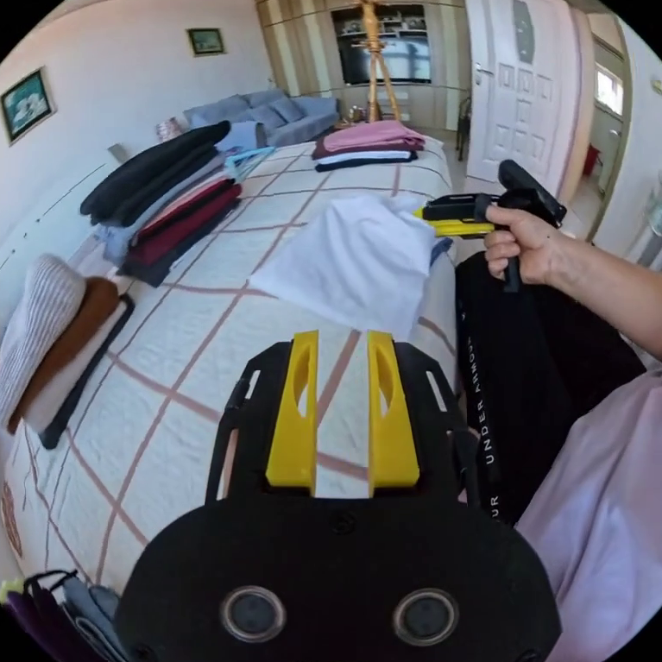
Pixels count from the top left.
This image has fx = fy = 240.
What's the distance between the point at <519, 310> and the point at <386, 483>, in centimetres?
36.8 cm.

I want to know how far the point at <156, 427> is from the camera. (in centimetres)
25.0 cm.

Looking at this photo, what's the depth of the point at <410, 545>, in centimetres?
3.9 cm.

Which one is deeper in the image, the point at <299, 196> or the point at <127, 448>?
The point at <299, 196>.

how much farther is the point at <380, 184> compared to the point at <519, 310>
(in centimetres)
22.2 cm.

